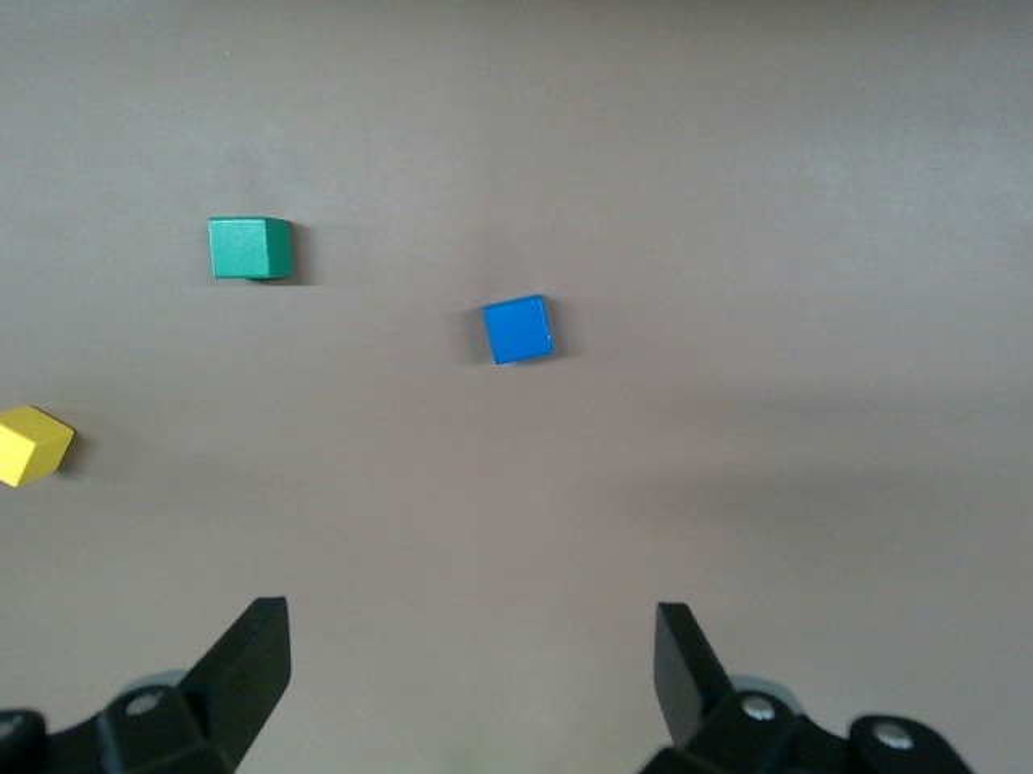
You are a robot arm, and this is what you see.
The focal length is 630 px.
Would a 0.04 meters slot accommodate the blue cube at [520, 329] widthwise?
nope
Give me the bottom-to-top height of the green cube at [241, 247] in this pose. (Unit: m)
0.054
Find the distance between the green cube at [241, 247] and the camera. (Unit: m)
0.505
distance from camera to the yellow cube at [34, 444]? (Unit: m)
0.554
